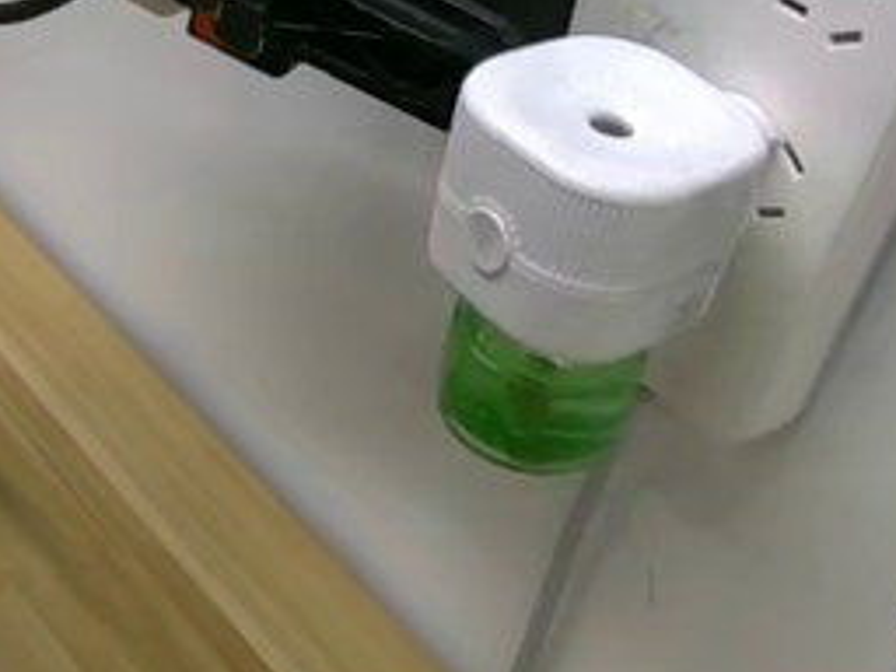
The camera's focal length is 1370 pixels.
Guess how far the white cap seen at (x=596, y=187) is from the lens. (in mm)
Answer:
253 millimetres
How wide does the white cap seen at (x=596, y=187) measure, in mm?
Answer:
62 millimetres
